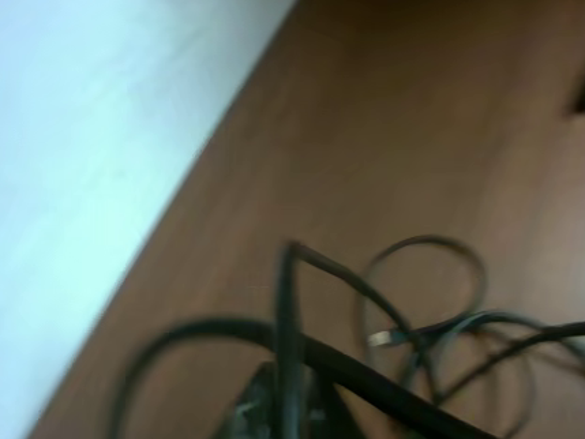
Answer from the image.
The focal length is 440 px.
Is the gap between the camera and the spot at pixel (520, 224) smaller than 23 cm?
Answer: no
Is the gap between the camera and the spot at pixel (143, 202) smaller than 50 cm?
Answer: no
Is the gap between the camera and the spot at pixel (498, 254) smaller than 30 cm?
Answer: no
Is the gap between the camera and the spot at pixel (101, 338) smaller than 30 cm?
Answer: no
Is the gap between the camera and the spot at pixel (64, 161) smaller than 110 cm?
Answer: yes
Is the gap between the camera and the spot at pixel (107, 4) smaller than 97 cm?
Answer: yes
